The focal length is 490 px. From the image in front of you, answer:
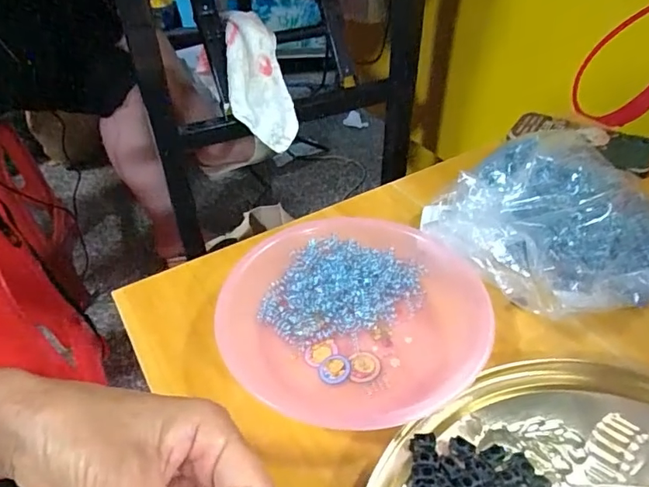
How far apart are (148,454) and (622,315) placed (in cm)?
37.9

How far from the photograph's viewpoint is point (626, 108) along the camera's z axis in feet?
1.938

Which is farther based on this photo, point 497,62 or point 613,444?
point 497,62

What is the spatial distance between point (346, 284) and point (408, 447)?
132 millimetres

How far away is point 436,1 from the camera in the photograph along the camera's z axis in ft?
2.629

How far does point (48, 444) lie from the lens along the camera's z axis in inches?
7.83

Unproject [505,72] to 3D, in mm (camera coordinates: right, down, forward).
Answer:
(311, -294, 842)

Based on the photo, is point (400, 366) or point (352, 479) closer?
point (352, 479)

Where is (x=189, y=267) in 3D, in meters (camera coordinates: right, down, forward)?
(-0.120, 0.021, 0.436)

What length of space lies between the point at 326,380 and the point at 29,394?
18.7 centimetres

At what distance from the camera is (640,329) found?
402mm

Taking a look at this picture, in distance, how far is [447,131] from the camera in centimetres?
93.2

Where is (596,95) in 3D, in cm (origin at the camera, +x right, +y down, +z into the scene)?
(34.2, -18.6, 61.7)

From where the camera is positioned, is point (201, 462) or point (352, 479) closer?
point (201, 462)

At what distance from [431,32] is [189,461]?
80.8cm

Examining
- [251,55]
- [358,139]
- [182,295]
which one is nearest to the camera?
[182,295]

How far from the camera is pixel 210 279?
423mm

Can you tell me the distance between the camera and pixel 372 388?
338mm

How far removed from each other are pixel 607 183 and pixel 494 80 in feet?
1.635

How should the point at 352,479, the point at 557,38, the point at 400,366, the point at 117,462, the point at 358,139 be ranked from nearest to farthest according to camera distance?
the point at 117,462 < the point at 352,479 < the point at 400,366 < the point at 557,38 < the point at 358,139

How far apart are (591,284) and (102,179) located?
1.437 meters

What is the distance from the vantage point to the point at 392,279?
399 mm

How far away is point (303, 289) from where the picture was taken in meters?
0.392
